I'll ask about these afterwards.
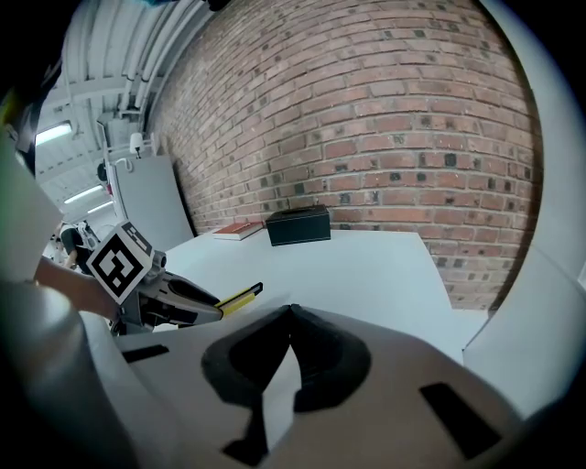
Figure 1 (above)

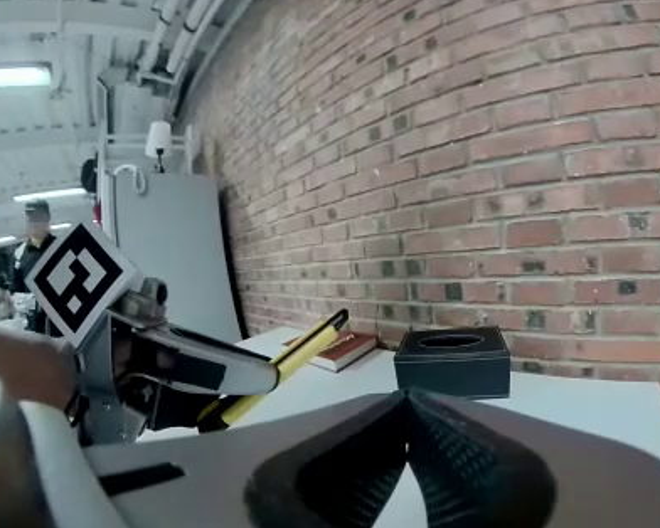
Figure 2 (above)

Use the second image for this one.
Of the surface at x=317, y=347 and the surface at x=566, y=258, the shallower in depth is the surface at x=317, y=347.
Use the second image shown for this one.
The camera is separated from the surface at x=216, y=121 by 1.481m.
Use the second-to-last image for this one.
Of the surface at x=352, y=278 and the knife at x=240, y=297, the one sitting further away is the surface at x=352, y=278.
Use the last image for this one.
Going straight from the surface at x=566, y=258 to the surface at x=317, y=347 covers 0.432m.
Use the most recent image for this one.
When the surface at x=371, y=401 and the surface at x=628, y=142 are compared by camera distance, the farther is the surface at x=628, y=142.
